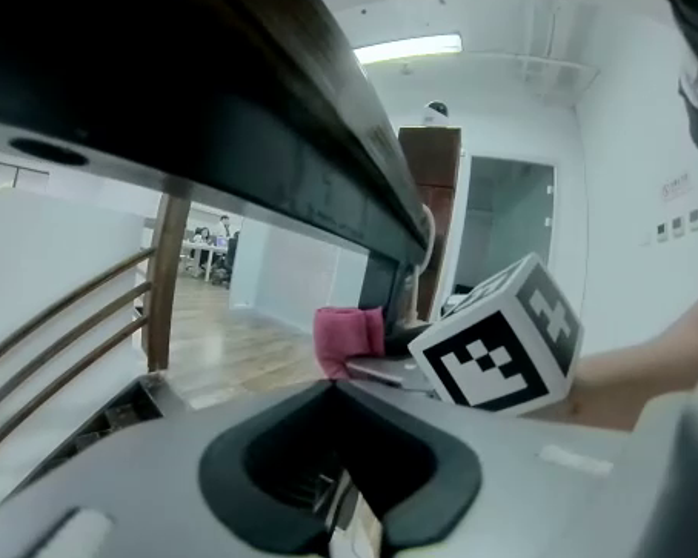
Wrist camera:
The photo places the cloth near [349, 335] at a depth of 20 cm.
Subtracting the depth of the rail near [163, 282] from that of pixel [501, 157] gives 76 cm.
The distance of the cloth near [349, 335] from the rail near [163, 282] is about 124 cm.
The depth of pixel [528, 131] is 163 cm.
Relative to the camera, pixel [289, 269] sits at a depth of 273 cm.
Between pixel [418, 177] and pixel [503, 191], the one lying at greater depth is pixel [503, 191].
